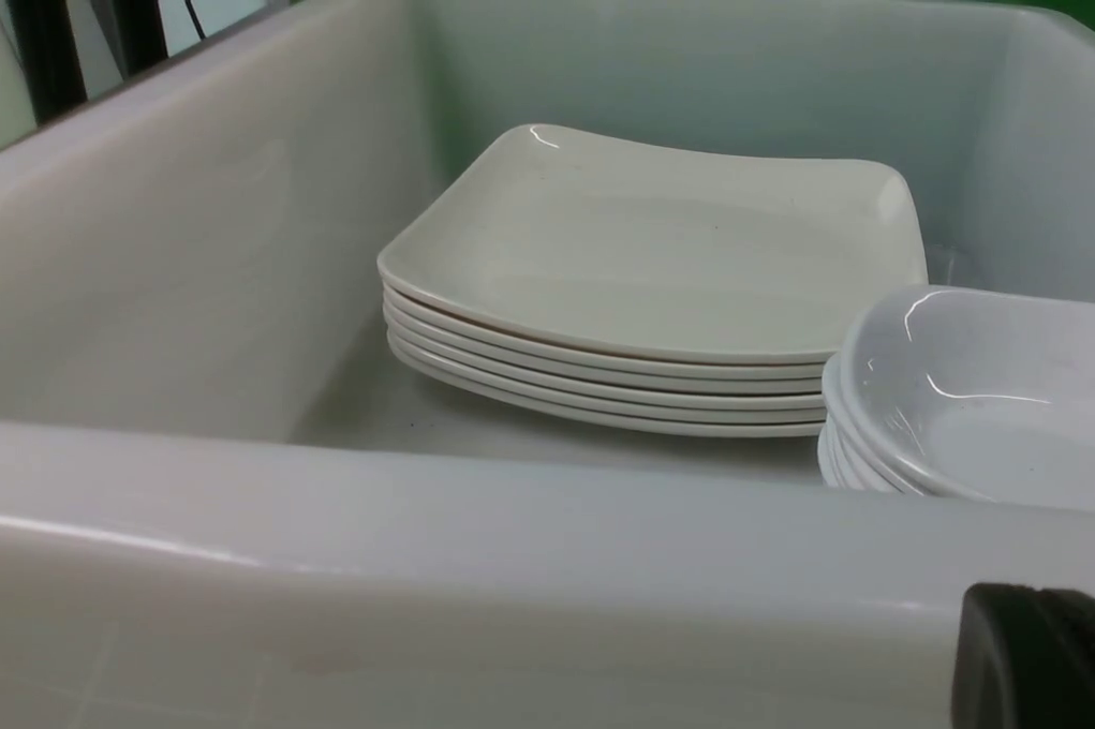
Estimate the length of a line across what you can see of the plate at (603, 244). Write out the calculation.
True span ≈ 24.4 cm
Edges: (417, 221), (927, 278)
Apparent span = √((927 - 417)² + (278 - 221)²) = 513 px
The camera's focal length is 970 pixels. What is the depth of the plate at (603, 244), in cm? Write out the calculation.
Depth = focal length · true span / apparent span = 970 · 24.4 / 513 = 46.1 cm
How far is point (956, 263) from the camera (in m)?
0.60
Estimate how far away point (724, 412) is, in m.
0.38
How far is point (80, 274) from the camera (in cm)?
27.4
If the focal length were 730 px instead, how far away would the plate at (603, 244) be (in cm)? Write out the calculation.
Depth = focal length · true span / apparent span = 730 · 24.4 / 513 = 34.7 cm
